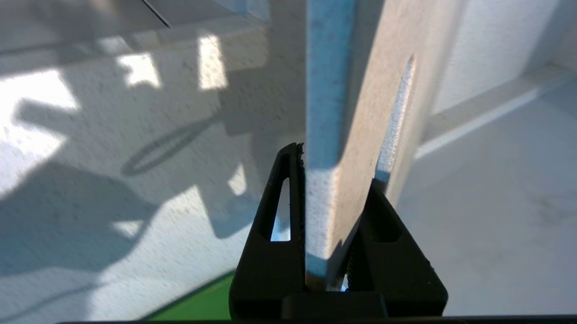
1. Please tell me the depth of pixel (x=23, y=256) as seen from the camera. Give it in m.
Approx. 0.204 m.
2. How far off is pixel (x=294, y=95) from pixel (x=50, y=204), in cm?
Approx. 20.5 cm.
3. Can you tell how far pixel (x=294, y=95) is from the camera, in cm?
Approx. 27.2 cm.
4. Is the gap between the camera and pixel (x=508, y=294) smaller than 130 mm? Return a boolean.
False
